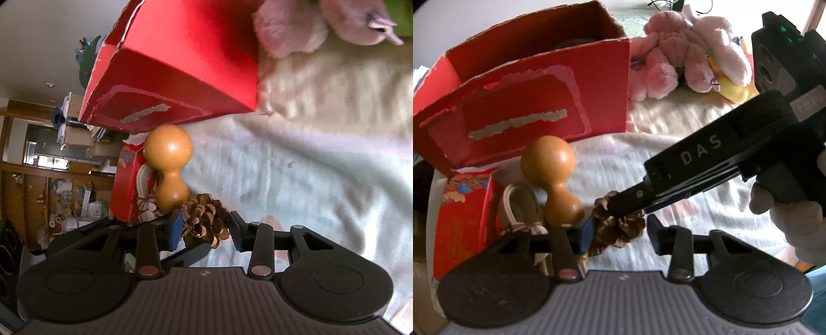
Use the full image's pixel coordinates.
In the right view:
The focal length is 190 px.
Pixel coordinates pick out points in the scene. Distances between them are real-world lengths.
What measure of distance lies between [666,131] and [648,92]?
0.061 meters

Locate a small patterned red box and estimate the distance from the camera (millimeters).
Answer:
(464,214), 145 millimeters

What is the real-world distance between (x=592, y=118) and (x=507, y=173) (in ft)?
0.413

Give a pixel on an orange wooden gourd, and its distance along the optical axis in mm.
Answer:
[552, 180], 174 mm

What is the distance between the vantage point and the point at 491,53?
0.758 feet

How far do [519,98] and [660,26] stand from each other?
0.742 ft

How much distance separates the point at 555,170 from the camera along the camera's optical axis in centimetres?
17.4

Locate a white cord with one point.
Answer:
(511, 206)

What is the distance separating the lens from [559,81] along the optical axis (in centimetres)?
15.4

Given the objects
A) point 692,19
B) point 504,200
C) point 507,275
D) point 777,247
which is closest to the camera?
point 507,275

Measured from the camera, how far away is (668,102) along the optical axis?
284 millimetres

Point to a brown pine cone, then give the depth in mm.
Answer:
(619, 229), 135 mm

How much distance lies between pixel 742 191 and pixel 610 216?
18.5 cm

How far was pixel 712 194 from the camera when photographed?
0.707 feet

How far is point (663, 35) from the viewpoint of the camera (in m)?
0.226

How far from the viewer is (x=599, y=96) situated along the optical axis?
0.606ft

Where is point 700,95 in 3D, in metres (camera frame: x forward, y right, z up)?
(0.295, 0.130, 0.129)

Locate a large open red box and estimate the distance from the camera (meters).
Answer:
[529, 103], 0.162 meters

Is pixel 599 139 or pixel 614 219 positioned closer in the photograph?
pixel 614 219

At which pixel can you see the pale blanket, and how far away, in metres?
(697, 206), 0.208 metres

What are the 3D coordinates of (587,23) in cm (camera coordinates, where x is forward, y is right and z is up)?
(25.0, -6.4, 25.2)

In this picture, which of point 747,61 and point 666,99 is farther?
point 666,99

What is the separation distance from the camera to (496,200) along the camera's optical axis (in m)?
0.172
